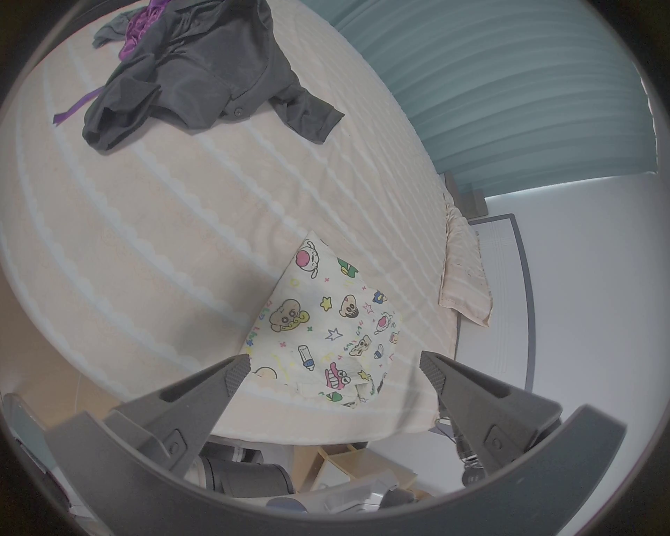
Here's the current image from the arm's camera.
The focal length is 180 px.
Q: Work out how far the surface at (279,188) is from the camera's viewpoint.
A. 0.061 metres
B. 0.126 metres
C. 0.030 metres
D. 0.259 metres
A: D
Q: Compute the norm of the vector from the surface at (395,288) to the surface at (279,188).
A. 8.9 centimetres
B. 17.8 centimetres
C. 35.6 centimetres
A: C
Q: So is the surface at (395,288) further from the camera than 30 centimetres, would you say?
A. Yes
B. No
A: A
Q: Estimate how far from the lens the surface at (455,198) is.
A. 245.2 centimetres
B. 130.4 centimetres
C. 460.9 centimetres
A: B
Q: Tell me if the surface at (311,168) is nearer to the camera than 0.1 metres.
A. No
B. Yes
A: A
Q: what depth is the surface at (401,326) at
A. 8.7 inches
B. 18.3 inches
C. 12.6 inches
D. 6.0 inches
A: B
